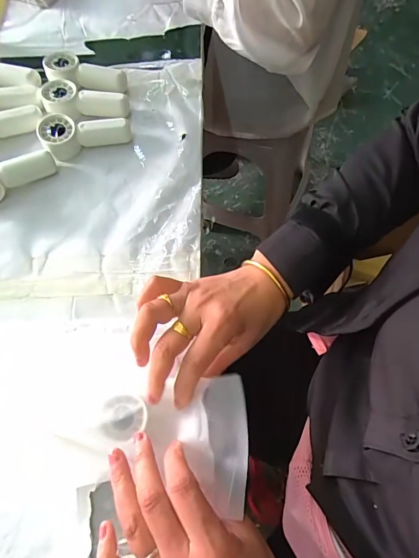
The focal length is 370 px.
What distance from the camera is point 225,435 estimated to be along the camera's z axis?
0.308 meters

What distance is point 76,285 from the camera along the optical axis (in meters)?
0.407

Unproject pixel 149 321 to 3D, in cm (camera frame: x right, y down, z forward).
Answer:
(-4.9, 3.5, 30.0)

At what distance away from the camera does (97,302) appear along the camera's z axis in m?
0.399

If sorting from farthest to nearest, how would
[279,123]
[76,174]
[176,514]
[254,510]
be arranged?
[254,510] > [279,123] > [76,174] > [176,514]

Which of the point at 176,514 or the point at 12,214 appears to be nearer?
the point at 176,514

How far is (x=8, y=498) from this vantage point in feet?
1.069

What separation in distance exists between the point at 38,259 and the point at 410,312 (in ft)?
1.233

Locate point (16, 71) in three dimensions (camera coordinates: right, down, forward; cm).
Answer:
(-26.3, -28.3, 50.4)

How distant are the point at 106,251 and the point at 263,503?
837 millimetres

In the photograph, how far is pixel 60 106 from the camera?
480 millimetres

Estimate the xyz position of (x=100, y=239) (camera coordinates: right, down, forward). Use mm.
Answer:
(-127, -46, 430)

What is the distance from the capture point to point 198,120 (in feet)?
1.637

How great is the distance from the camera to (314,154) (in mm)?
1392

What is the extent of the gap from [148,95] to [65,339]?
14.15 inches

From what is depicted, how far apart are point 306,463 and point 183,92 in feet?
1.646

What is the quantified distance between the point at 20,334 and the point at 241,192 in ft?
3.483

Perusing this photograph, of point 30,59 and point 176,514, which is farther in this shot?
point 30,59

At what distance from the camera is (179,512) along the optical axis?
0.250 metres

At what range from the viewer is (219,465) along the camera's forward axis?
11.75 inches

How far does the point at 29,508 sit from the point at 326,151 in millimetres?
1394

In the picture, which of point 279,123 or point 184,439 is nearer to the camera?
point 184,439

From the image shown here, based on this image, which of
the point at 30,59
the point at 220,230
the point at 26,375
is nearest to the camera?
the point at 26,375
